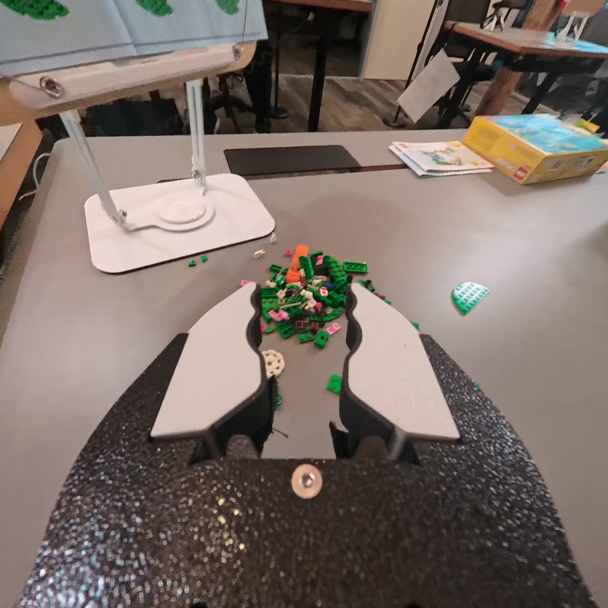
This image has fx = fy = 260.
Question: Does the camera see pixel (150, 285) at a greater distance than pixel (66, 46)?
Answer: Yes.

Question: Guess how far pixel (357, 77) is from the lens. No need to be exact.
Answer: 353 cm.

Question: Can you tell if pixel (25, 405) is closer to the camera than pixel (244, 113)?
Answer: Yes.

